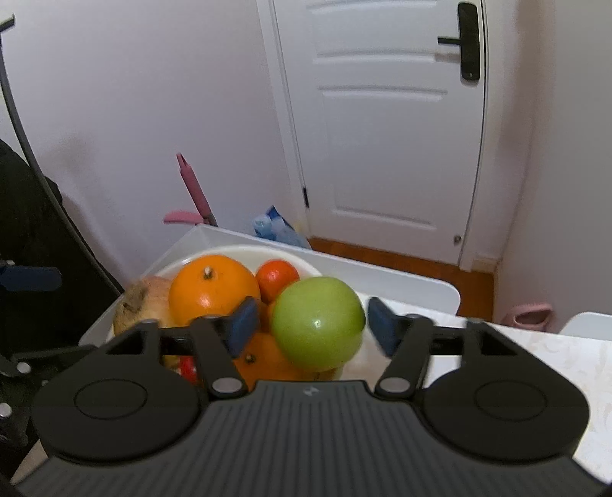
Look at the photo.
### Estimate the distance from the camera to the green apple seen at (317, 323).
It's about 116 mm away.

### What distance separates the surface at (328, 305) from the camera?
120 mm, roughly.

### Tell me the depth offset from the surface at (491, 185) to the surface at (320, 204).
463 mm behind.

